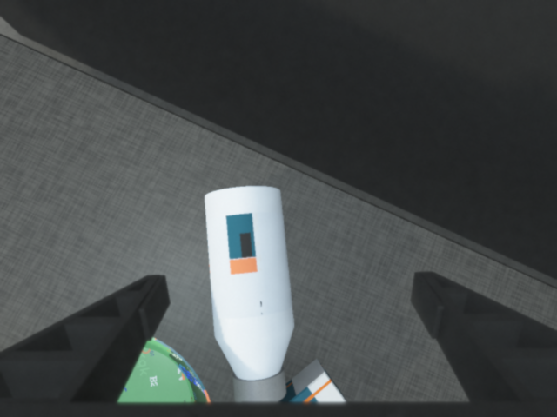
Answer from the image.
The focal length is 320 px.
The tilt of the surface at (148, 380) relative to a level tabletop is 0°.
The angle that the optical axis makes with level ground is 81°.
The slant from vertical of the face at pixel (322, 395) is 90°.
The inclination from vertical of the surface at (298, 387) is 1°.
